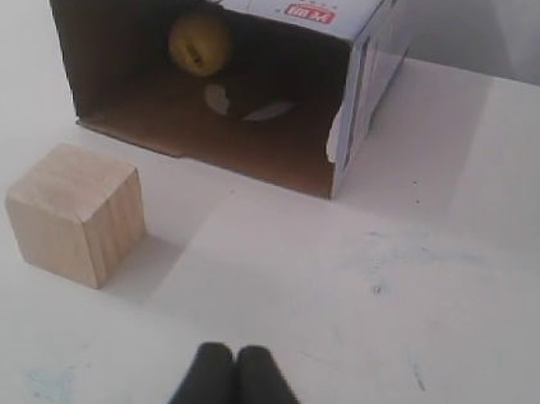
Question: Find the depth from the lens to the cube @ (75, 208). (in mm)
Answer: 383 mm.

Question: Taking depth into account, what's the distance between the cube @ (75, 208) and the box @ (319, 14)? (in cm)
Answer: 20 cm.

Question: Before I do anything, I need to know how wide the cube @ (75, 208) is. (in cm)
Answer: 9 cm.

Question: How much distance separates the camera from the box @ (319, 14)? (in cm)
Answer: 41 cm.

